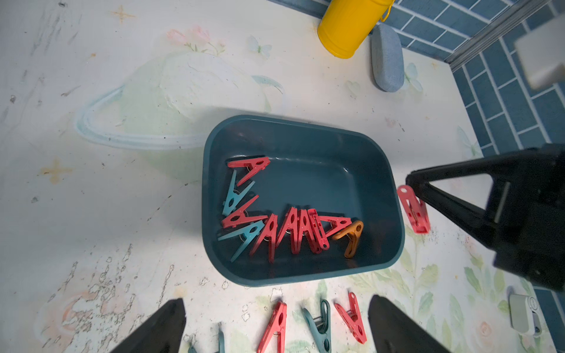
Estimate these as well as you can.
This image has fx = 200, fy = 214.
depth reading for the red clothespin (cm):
17.9
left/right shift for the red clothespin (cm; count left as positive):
-12.3
